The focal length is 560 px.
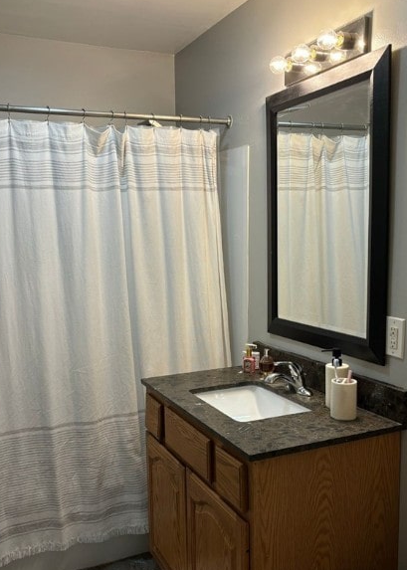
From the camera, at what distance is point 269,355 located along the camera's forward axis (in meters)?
2.44

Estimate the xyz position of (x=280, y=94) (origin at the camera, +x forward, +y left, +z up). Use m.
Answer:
(2.30, -0.31, 0.76)

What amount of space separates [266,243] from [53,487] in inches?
57.0

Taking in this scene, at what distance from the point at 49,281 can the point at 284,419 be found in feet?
3.93

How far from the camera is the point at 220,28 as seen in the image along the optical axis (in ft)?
8.99

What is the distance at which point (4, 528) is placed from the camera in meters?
2.39

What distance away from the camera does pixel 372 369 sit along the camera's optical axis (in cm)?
189

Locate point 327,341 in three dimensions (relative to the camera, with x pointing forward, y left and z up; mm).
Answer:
(2085, -465, -213)

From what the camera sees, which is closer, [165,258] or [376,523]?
[376,523]

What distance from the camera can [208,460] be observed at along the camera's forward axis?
183 cm

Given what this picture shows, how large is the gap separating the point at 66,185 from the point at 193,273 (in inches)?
27.7

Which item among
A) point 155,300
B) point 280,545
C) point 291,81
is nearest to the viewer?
point 280,545

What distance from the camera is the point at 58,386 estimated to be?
8.09 feet

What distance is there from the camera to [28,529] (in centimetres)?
245

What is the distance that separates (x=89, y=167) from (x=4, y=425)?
46.3 inches

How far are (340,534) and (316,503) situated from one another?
145mm

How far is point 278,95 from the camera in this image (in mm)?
2315

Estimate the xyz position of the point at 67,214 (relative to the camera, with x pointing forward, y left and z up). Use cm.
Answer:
(248, 59, 31)

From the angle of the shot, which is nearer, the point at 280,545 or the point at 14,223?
the point at 280,545

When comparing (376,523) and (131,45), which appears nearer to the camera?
(376,523)

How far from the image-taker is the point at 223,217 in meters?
2.85

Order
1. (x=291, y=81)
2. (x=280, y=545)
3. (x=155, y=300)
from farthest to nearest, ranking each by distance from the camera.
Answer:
(x=155, y=300) > (x=291, y=81) > (x=280, y=545)

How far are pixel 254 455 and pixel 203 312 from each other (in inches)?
48.6
